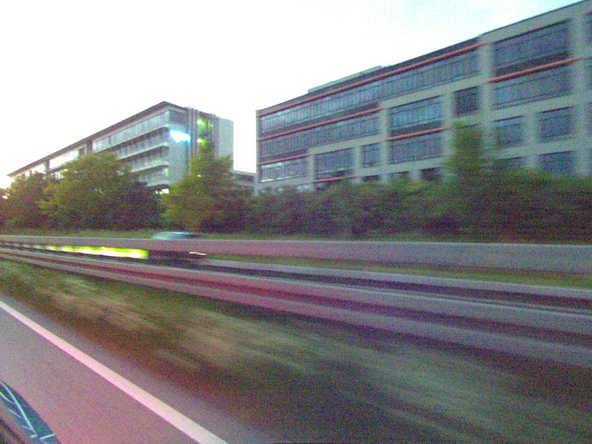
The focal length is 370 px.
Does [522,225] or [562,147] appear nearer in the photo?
[522,225]

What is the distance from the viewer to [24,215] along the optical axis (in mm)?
77748

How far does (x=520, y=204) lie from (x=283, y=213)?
67.4 ft

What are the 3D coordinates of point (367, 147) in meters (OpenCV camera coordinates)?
(8.11, -8.08, 41.16)

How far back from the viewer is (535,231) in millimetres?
21386

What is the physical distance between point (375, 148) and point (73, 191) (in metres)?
43.4

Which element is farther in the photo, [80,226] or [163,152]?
[163,152]

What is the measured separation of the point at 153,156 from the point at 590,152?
65662 millimetres

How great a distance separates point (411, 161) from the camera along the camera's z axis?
1664 inches

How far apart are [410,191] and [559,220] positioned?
1052 cm

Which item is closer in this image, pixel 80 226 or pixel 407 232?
pixel 407 232

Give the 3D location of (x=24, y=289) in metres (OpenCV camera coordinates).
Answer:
(-5.84, 1.41, 8.18)

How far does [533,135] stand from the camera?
29.6m

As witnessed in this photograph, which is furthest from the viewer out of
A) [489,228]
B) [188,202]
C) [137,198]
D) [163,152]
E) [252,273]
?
[163,152]

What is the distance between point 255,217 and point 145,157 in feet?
148

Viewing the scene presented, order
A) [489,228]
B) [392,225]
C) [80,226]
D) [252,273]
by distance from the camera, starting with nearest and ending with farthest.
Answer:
[252,273] → [489,228] → [392,225] → [80,226]

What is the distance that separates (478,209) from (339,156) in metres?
24.1

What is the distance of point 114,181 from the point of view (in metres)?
60.1

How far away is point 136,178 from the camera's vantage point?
6131 centimetres

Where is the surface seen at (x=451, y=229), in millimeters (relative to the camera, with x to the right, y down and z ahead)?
(10680, 482, 24845)

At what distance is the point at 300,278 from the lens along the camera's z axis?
36.8 ft

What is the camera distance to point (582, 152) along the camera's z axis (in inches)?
1076

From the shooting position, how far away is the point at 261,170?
2063 inches
